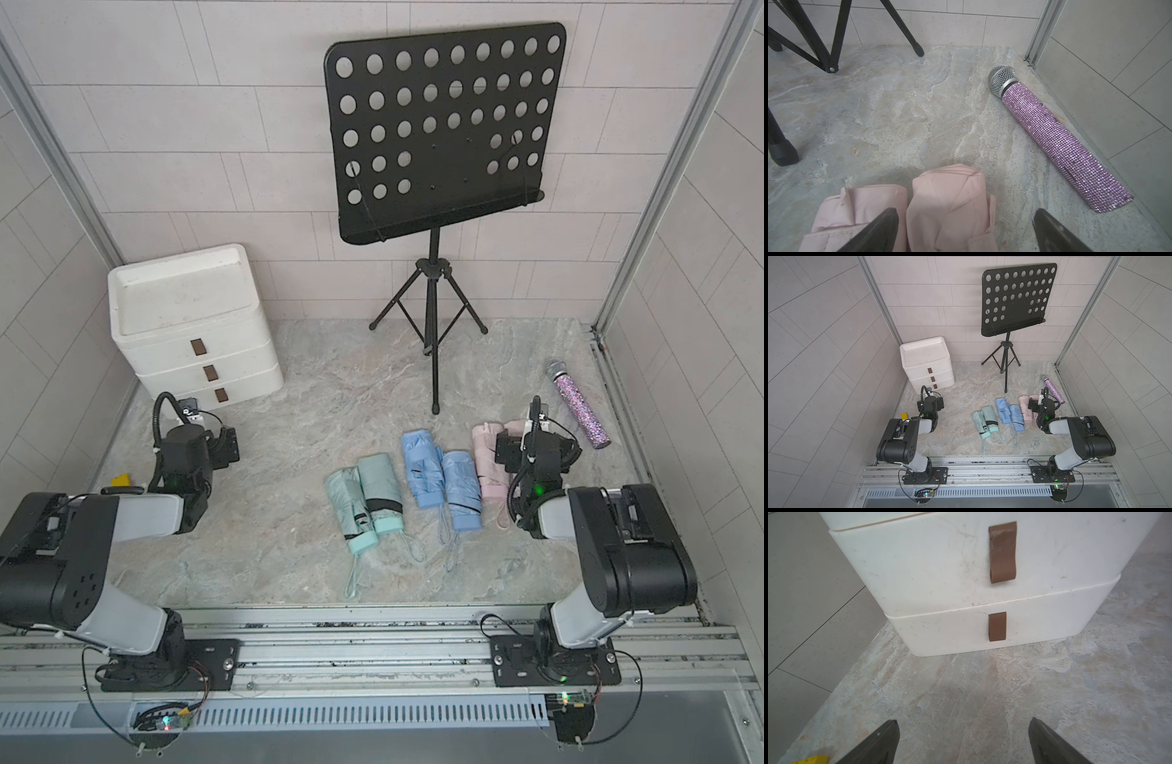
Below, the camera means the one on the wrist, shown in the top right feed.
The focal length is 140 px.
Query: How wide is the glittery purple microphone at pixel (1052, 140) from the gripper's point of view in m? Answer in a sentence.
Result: Edge to edge, the glittery purple microphone at pixel (1052, 140) spans 0.040 m.
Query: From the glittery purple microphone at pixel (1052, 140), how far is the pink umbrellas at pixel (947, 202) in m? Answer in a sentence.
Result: Taking depth into account, the glittery purple microphone at pixel (1052, 140) and the pink umbrellas at pixel (947, 202) are 0.150 m apart.
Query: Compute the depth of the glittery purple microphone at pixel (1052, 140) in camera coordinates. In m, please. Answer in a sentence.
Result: Relative to the camera, the glittery purple microphone at pixel (1052, 140) sits at a depth of 0.181 m.
